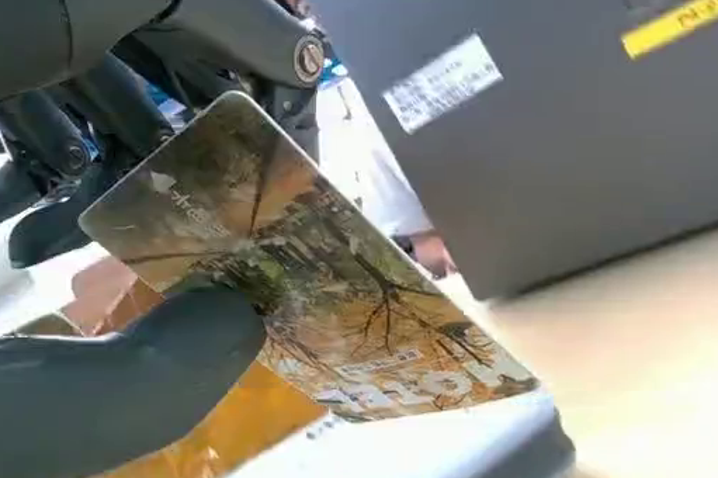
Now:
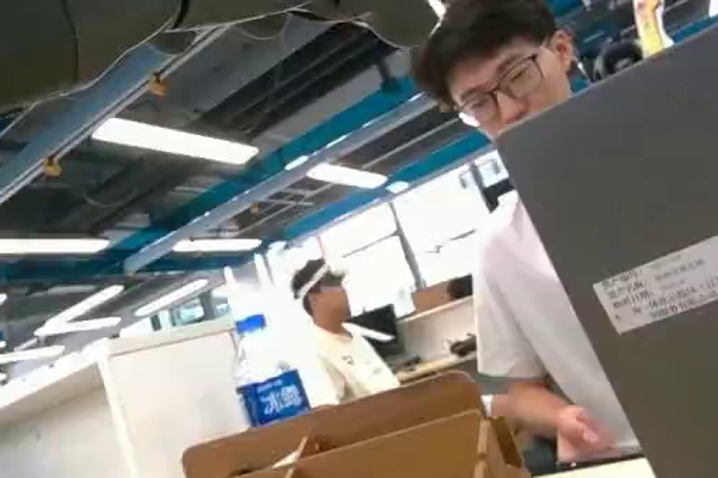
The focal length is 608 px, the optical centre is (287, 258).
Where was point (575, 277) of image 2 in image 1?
[369, 89]
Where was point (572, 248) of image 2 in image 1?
[364, 63]
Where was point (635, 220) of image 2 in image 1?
[408, 32]
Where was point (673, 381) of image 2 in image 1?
[450, 168]
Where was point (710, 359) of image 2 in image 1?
[474, 145]
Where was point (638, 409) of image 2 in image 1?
[428, 196]
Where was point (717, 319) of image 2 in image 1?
[476, 111]
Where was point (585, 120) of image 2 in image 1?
out of view
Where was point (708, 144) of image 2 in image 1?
out of view
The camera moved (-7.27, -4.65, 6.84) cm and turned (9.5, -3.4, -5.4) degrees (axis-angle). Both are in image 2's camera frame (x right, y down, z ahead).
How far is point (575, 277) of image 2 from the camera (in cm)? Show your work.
Same point in image 1: (369, 89)
Lens distortion: small
With the camera's turn undone = (369, 89) rotated by (-9.5, 3.4, 5.4) degrees = (414, 202)
Parallax in x = 414 − 575 = -161 px
Pixels from centre = 414 − 287 = 127 px
Depth = (focal length × move right − pixels from centre × move ahead) ÷ parallax = (608 × (-7.27) − 127 × 6.84) ÷ (-161) = (-4420.16 − 868.68) ÷ (-161) = -5288.84 ÷ (-161) = 32.8 cm
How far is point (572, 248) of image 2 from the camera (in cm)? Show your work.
Same point in image 1: (364, 63)
Lens distortion: small
With the camera's turn undone = (364, 63) rotated by (-9.5, 3.4, 5.4) degrees = (410, 177)
Parallax in x = 410 − 572 = -162 px
Pixels from centre = 410 − 287 = 123 px
Depth = (focal length × move right − pixels from centre × move ahead) ÷ parallax = (608 × (-7.27) − 123 × 6.84) ÷ (-162) = (-4420.16 − 841.32) ÷ (-162) = -5261.48 ÷ (-162) = 32.5 cm
